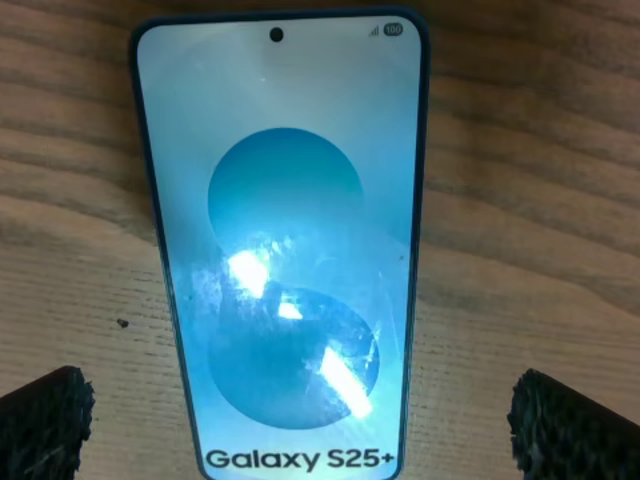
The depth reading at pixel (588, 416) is 73 millimeters.
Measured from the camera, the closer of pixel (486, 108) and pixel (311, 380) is pixel (486, 108).
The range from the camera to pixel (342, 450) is 154 millimeters.
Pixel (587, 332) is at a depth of 150 millimeters.
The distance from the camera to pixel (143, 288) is 138 millimeters.
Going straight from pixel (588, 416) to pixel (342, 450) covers 100 millimeters.
